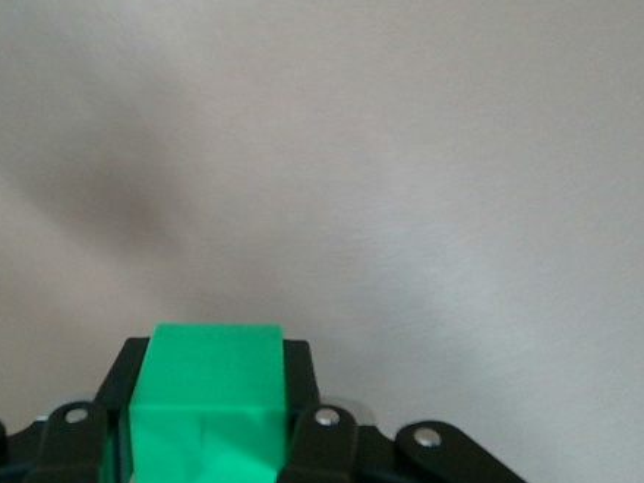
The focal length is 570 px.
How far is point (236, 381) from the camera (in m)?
0.128
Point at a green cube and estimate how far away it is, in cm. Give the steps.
Location: (210, 395)
Edge pixels: (130, 425), (286, 425)
Apparent span = 286 − 130 = 156 px
True span ≈ 3.3 cm
Distance = focal length × true span / apparent span = 570 × 3.3 / 156 = 12.1 cm
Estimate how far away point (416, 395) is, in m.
0.233
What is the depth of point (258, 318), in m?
0.223
